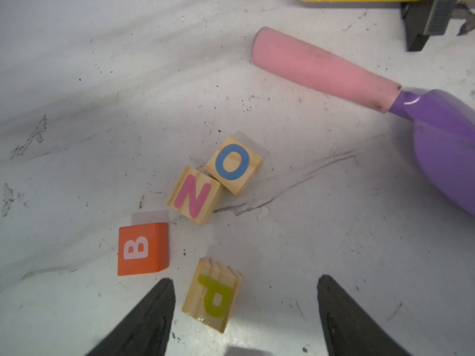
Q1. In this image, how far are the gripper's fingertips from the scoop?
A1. 13 cm

